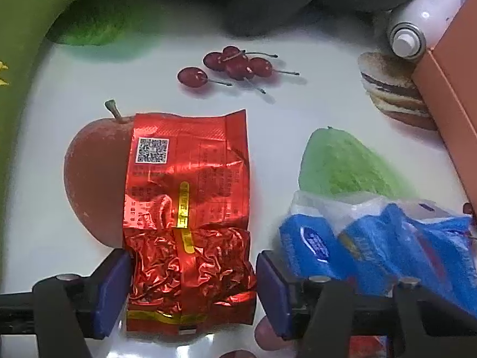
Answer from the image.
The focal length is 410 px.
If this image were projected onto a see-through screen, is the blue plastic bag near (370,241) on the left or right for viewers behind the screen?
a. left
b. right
a. left

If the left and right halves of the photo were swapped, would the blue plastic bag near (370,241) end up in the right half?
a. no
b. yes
a. no

